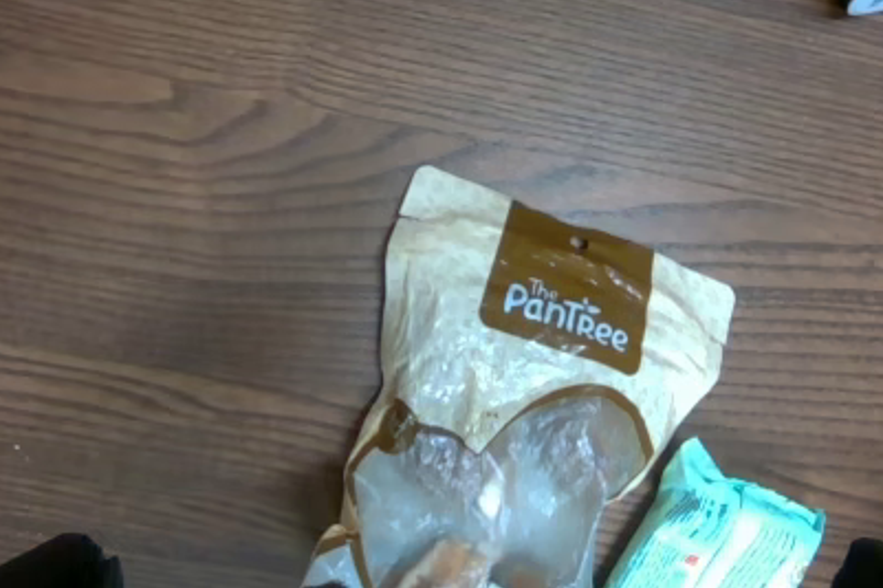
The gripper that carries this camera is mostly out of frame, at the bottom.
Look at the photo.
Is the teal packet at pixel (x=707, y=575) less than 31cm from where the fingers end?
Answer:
yes
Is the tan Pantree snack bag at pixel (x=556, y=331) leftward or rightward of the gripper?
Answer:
right
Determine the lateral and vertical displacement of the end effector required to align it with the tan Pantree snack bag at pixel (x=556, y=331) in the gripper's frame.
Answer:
1.6in to the right, 2.2in down
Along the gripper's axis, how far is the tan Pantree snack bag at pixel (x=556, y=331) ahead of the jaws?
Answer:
approx. 7.3in
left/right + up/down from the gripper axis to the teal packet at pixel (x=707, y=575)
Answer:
4.2in to the right, 6.1in down
